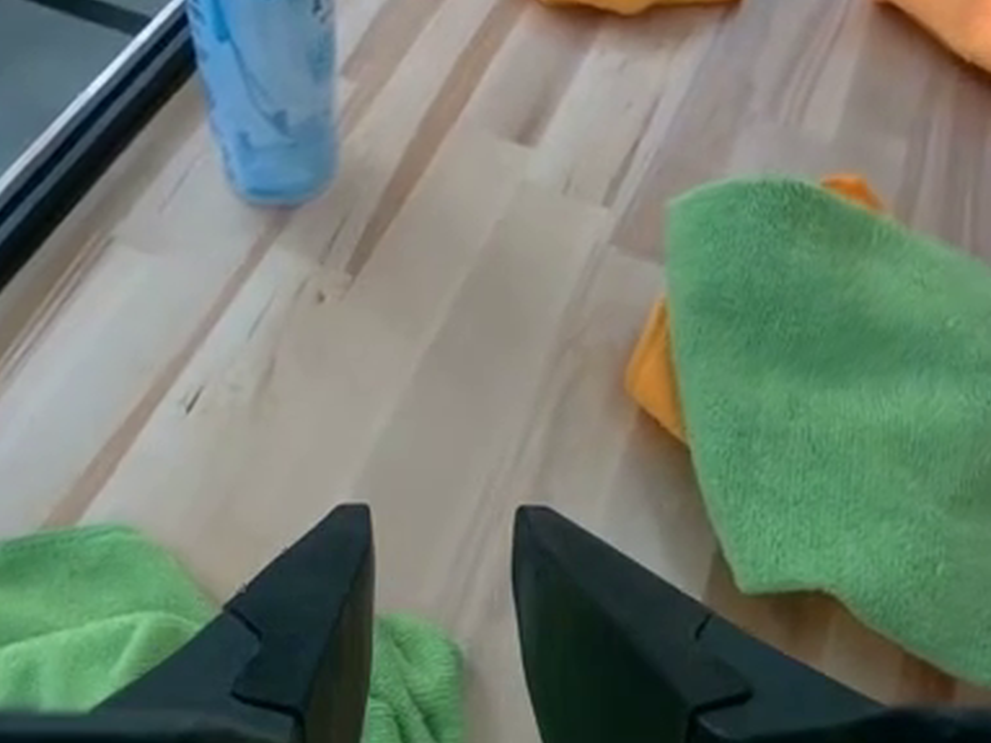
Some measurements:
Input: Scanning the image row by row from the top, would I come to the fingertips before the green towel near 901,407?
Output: no
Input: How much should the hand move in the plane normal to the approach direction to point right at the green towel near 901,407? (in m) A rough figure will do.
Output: 0.17 to the right and 0.04 down
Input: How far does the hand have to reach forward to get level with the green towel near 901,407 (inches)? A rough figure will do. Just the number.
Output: 7
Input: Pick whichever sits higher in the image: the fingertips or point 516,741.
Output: the fingertips
